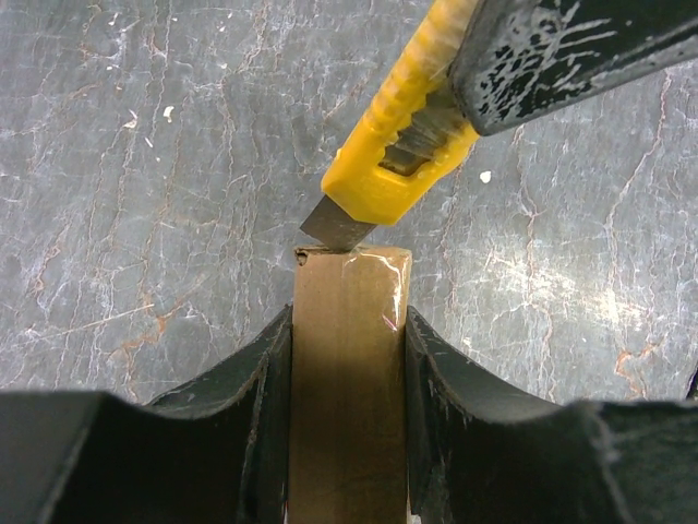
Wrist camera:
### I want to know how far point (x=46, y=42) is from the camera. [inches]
11.0

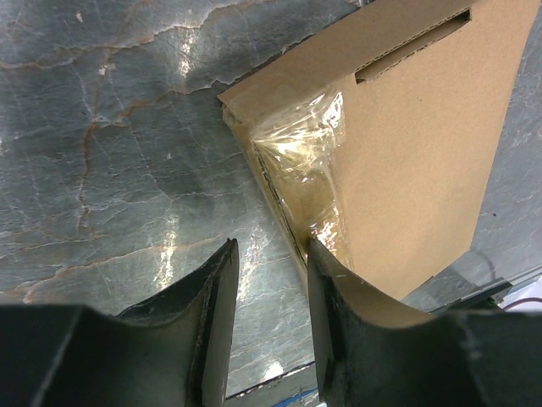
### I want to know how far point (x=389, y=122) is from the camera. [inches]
5.0

